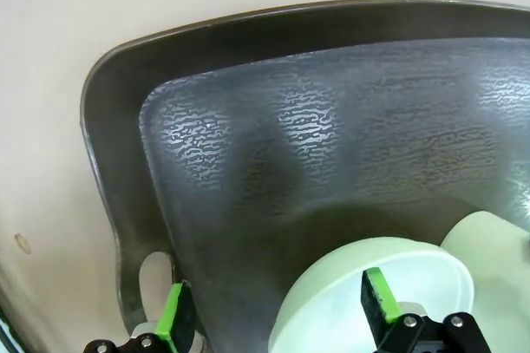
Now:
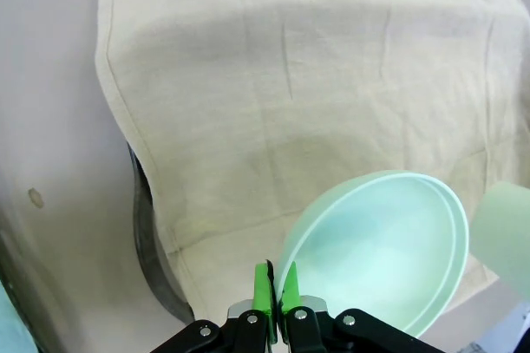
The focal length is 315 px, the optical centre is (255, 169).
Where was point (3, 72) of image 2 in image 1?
out of view
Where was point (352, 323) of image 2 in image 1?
on the gripper
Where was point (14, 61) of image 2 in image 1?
out of view
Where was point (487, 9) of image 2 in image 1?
out of view
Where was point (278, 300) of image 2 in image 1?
on the gripper
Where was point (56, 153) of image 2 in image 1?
[38, 197]
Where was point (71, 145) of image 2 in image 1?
[53, 189]
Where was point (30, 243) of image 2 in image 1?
[23, 286]
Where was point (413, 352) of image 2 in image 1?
on the gripper
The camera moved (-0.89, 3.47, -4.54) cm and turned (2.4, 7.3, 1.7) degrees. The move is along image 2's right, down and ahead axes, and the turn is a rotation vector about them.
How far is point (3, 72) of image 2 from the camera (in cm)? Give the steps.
Same point in image 1: out of view, so can't triangulate
Depth by eye ~ 14.7 cm
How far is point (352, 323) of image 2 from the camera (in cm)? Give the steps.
Same point in image 1: it moves with the camera, so can't triangulate
Depth by eye ~ 9.3 cm
